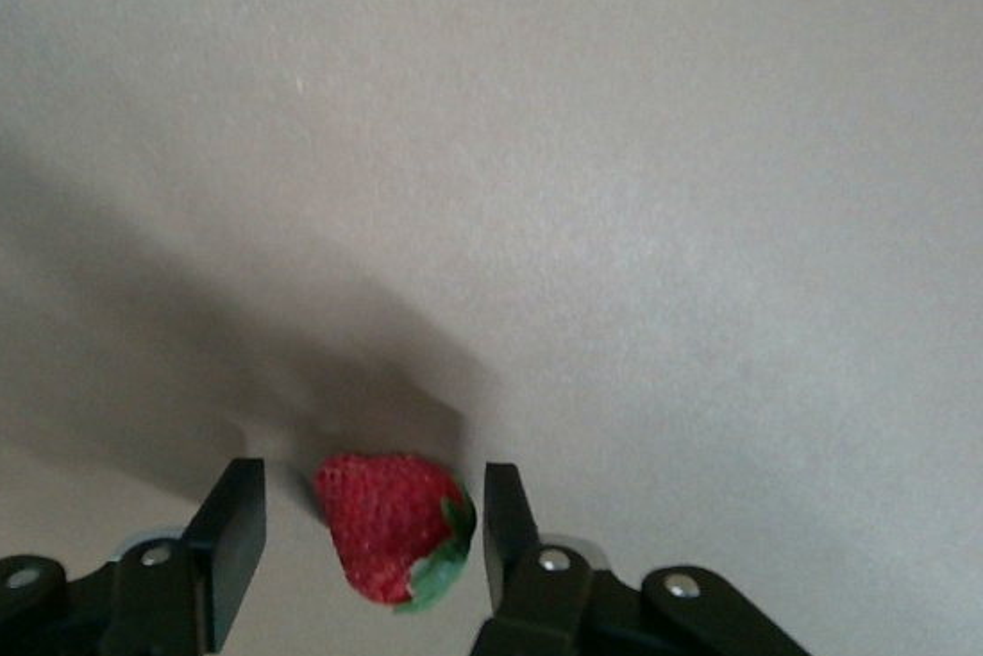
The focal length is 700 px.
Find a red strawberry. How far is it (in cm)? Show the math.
Location: (401, 517)
Opposite edges: (394, 454), (394, 605)
Size in the image = 605 − 454 = 151 px
Physical size ≈ 3.0 cm
Distance = focal length × physical size ÷ size in the image = 700 × 3.0 ÷ 151 = 13.9 cm
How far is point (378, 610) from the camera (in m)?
0.167
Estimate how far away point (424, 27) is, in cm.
14.1
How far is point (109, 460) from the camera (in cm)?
15.2
